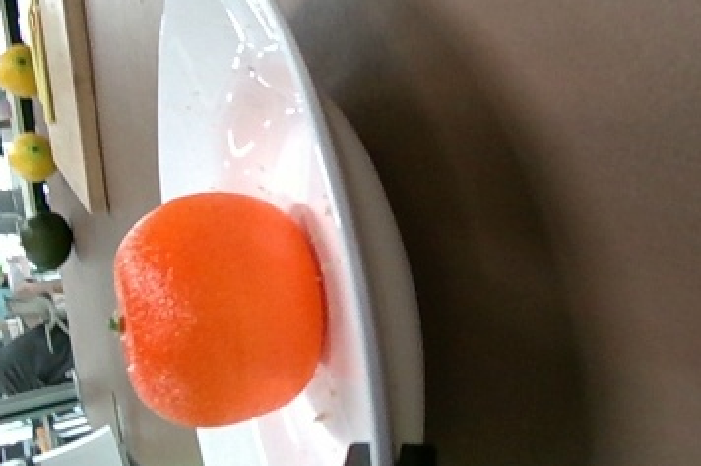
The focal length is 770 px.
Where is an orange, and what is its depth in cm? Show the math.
Position in the image: (215, 272)
Edge pixels: (206, 194), (236, 422)
Span in pixels = sqrt((236 - 206)^2 + (422 - 194)^2) = 230 px
Actual span: about 6.7 cm
Depth = focal length * actual span / span in pixels = 770 * 6.7 / 230 = 22.4 cm
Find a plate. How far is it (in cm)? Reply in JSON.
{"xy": [247, 124], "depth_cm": 25.4}
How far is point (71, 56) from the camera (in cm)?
66.0
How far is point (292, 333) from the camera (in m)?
0.219
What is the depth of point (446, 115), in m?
0.180
